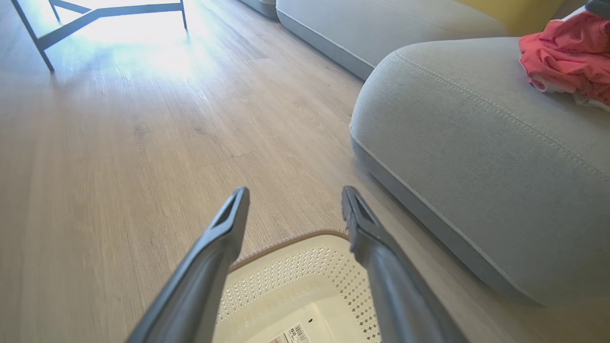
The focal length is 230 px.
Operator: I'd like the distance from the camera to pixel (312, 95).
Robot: 989 millimeters
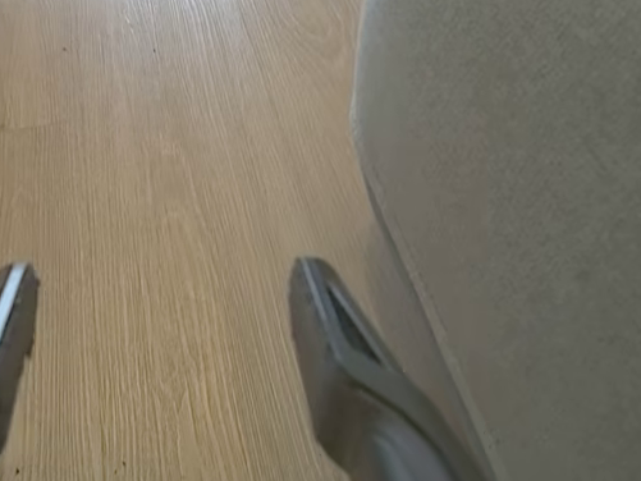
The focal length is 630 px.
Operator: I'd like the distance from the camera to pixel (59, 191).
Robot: 508 millimeters
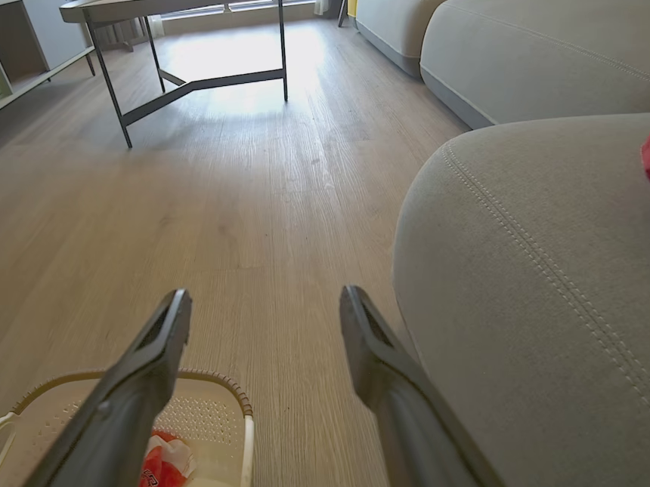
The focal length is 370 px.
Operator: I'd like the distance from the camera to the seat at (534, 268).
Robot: 305 millimeters
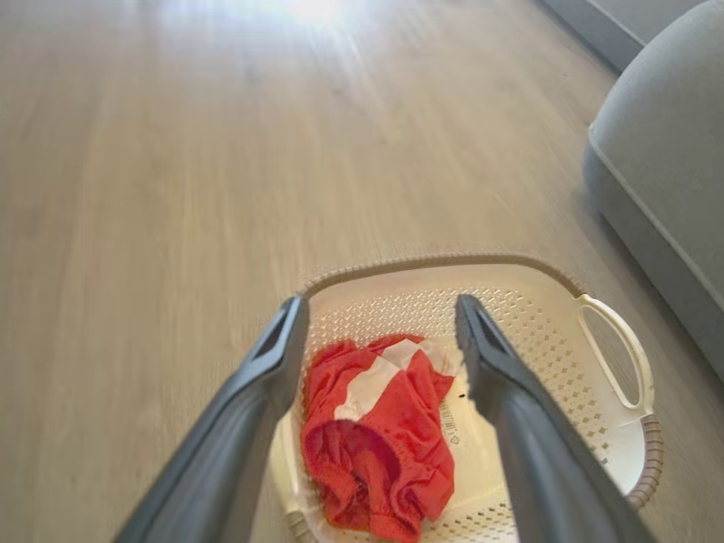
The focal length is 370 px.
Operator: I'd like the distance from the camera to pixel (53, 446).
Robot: 387 millimeters
